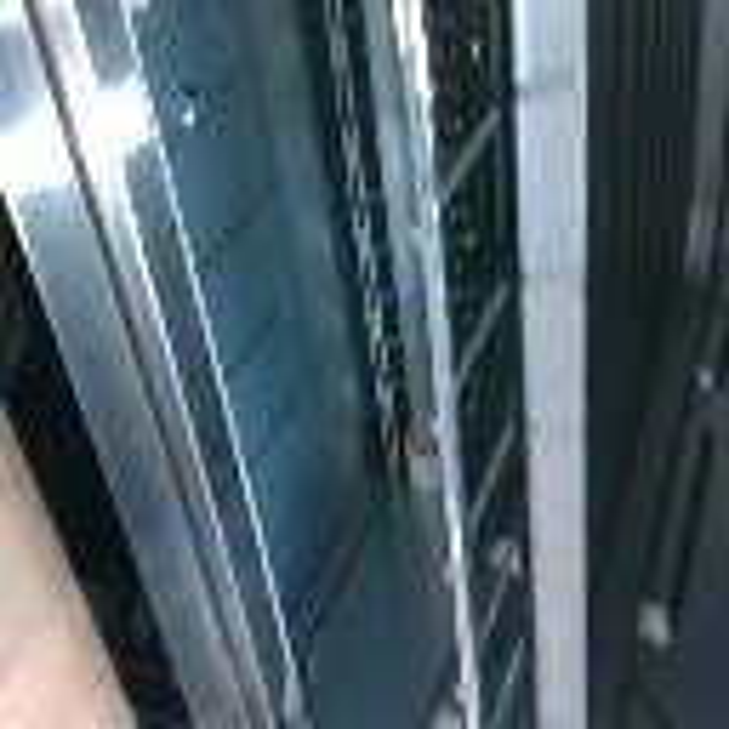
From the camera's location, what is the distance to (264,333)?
185 mm

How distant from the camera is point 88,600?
0.522ft

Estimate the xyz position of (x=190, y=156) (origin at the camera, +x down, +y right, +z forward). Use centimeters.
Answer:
(-3.4, -3.8, 15.4)

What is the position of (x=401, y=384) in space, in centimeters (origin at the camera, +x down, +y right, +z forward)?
(0.6, 1.2, 24.1)

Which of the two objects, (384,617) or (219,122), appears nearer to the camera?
(219,122)

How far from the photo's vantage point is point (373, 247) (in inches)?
8.60

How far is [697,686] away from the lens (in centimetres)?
19.3

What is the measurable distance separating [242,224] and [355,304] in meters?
0.058

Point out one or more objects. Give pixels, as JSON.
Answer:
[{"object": "silvery-framed glass panel", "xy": [259, 344]}]

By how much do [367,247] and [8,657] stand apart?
12.6 centimetres

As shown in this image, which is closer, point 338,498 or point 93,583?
point 93,583

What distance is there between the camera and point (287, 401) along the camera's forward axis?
0.198m

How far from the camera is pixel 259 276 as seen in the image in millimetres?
180

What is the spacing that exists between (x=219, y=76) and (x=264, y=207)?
1.10 inches

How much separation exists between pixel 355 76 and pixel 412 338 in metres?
0.066

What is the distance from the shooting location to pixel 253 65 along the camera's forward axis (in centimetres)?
16.9

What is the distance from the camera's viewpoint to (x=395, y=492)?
24.8 centimetres
